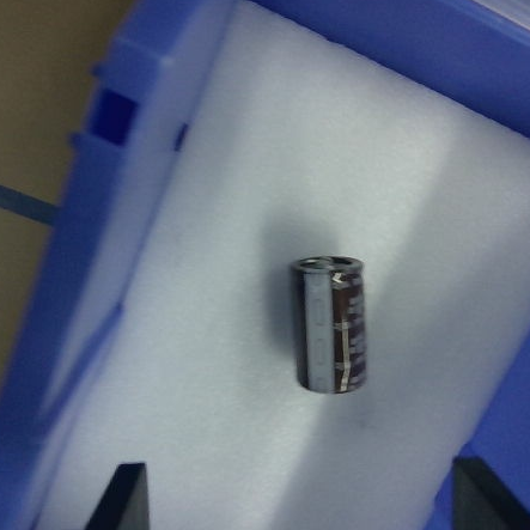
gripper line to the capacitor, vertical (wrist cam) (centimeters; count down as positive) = -4.7
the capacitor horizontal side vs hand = right
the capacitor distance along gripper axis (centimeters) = 7.6
